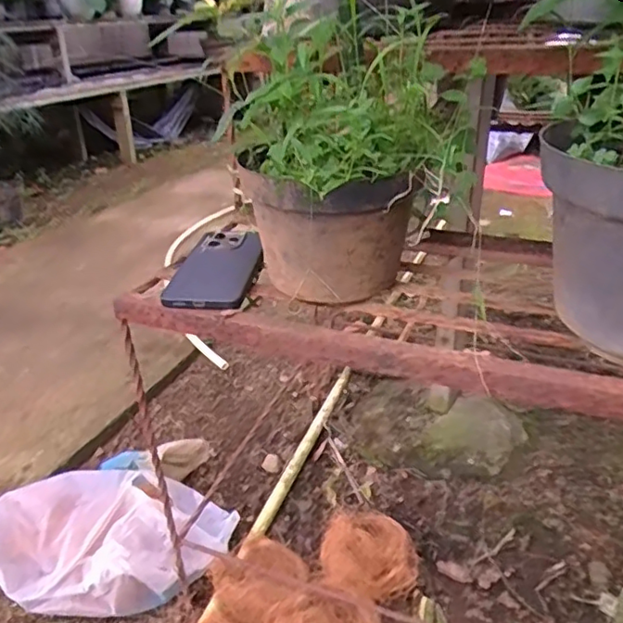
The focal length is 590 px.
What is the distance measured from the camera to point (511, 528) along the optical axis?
930mm

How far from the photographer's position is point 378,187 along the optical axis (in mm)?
485

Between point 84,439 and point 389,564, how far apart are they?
61.3cm

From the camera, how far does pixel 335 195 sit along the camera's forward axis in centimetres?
47.2

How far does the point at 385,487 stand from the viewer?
1013 mm

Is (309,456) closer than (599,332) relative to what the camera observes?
No

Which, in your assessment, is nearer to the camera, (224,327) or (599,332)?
(599,332)

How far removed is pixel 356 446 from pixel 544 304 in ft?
1.990

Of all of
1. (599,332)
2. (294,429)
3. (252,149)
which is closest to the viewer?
(599,332)

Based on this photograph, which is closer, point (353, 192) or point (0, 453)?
point (353, 192)

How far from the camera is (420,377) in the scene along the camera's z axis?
484 mm

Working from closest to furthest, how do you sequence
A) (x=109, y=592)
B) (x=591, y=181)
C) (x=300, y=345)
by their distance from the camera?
(x=591, y=181), (x=300, y=345), (x=109, y=592)

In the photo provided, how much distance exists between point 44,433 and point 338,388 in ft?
1.895

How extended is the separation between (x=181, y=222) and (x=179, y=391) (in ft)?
4.857

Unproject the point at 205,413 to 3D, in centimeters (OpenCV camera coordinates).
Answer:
(-22.1, 21.1, 123.1)

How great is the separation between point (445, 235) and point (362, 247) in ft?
0.688

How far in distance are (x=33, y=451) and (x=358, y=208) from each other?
2.763 feet

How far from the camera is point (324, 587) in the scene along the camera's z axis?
76.7 centimetres

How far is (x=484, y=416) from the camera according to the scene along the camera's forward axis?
1.095m

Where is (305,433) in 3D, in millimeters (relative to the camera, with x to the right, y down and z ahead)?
(-12, 229, 1115)

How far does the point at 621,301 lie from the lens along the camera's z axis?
430 millimetres

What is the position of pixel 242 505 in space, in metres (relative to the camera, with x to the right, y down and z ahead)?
(-0.115, 0.324, 0.987)

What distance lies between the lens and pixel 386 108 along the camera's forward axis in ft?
1.567
